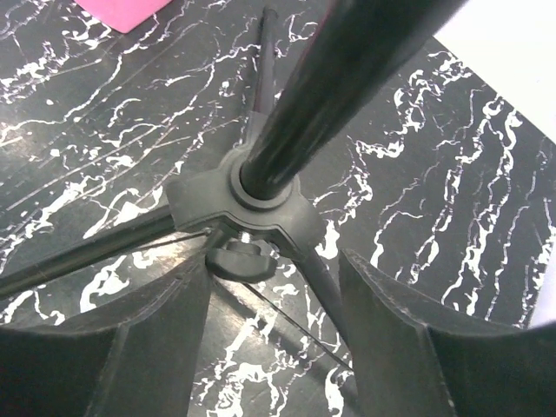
[request] What's the range from the camera to the tripod hub located at 261,204? A rough figure will do.
[reply] 13 cm
[request] Estimate the distance between the camera and pixel 488,108. A rough figure will do.
[reply] 48 cm
[request] I want to know how far pixel 390,306 is from the camera. A rough figure will do.
[reply] 8 cm
[request] how far away is the tripod hub located at 261,204 from pixel 390,306
A rough figure will do.
[reply] 7 cm
[request] Judging by depth only, is pixel 104,213 nearer to the viewer than pixel 489,182? Yes or no?
[reply] Yes
[request] Estimate depth: pixel 115,171. A rough figure will do.
[reply] 30 cm
[request] Please tell me whether pixel 111,223 or pixel 494,208 is farther from the camera.
[reply] Pixel 494,208
